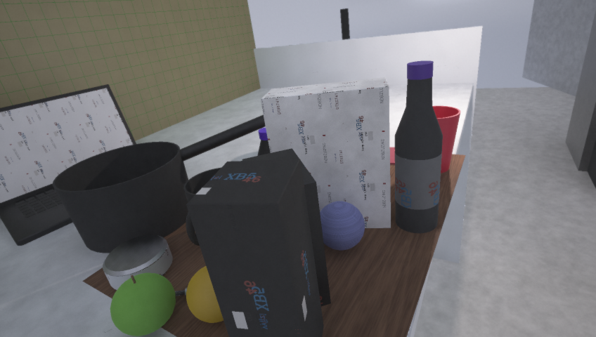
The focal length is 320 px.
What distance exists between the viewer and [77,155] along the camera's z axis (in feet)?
2.665

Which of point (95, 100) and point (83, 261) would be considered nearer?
point (83, 261)

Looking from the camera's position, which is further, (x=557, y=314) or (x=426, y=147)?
(x=557, y=314)

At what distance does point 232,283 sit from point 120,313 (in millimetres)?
176

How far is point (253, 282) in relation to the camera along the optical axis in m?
0.238

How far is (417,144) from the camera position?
0.406 meters

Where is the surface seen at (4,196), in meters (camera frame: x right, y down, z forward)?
(-0.648, 0.063, 0.714)

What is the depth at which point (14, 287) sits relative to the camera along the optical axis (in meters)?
0.473

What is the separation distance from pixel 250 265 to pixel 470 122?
1271mm

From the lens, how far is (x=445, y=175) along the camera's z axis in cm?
60.3

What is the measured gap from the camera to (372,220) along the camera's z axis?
0.480m

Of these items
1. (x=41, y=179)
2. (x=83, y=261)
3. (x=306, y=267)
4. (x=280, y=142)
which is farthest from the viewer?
(x=41, y=179)

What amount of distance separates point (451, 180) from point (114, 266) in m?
0.551

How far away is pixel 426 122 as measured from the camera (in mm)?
402

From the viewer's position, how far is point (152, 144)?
0.644 m

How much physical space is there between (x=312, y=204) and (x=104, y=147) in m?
0.760

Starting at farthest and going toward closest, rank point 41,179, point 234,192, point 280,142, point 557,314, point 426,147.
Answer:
point 557,314, point 41,179, point 280,142, point 426,147, point 234,192

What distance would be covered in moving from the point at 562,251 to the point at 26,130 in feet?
6.850

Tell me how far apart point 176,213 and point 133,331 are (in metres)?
0.233

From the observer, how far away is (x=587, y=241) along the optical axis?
156.9 centimetres

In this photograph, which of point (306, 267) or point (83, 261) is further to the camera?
point (83, 261)

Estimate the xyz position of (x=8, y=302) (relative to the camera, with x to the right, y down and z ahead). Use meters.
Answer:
(-0.397, 0.185, 0.444)

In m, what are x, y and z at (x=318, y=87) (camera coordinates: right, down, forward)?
(0.028, -0.111, 0.443)
